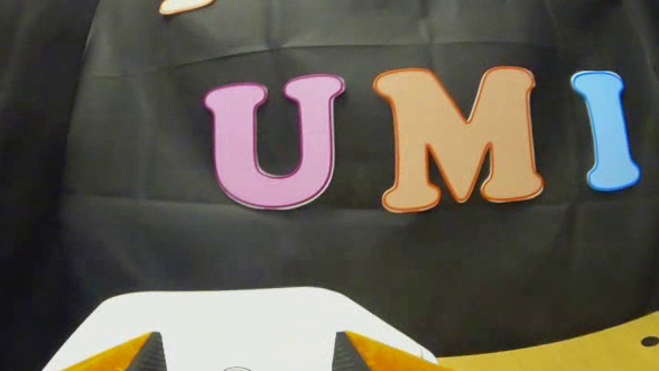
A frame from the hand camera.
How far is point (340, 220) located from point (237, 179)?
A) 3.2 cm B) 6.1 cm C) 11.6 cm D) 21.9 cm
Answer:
D) 21.9 cm
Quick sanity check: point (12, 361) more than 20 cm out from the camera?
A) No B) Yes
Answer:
B) Yes
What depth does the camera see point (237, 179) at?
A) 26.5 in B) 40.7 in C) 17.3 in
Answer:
A) 26.5 in
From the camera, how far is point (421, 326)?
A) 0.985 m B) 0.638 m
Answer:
B) 0.638 m
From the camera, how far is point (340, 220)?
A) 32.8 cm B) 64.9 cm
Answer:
B) 64.9 cm
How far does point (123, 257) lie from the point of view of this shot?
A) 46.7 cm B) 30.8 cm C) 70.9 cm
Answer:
C) 70.9 cm
